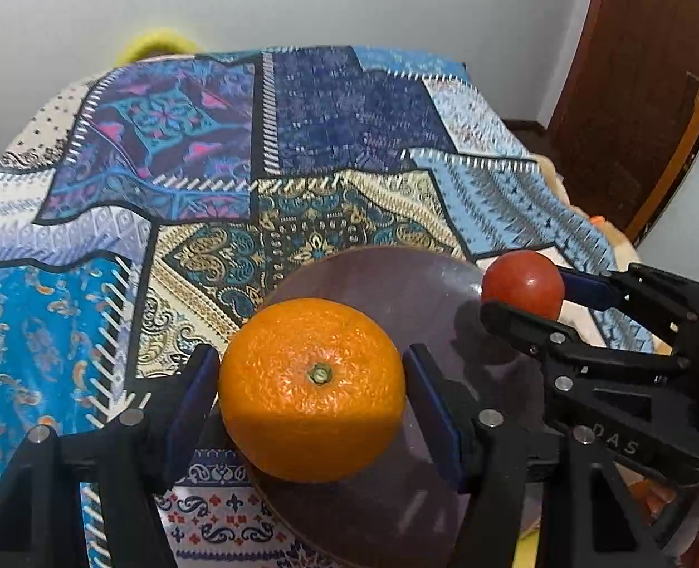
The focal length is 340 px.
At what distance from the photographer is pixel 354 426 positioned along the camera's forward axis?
9.2 centimetres

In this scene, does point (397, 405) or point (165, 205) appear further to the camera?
point (165, 205)

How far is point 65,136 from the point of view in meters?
0.23

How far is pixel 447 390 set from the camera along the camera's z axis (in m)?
0.09

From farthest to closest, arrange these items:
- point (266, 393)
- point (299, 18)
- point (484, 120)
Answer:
1. point (299, 18)
2. point (484, 120)
3. point (266, 393)

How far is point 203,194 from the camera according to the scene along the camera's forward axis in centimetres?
25.0

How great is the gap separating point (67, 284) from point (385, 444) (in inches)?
8.40

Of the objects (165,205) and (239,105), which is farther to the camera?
(239,105)

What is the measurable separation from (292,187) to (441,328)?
0.17 m

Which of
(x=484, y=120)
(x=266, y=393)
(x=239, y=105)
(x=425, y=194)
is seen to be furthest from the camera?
(x=484, y=120)

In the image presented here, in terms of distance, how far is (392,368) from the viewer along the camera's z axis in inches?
4.12

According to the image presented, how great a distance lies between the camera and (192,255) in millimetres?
212

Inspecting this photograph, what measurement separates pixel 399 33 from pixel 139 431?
4.769 feet

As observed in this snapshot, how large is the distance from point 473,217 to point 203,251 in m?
0.23

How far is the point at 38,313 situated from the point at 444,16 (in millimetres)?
1570

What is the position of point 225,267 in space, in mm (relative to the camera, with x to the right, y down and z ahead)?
(-81, -10, 215)

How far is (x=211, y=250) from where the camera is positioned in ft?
0.72

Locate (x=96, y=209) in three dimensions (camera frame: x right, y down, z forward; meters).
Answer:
(-0.178, -0.051, 0.191)

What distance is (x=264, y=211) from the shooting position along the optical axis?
0.26 metres

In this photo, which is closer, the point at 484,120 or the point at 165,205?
the point at 165,205

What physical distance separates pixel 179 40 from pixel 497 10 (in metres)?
1.37

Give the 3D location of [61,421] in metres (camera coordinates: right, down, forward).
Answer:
(-0.150, 0.079, 0.124)

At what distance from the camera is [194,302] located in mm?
192
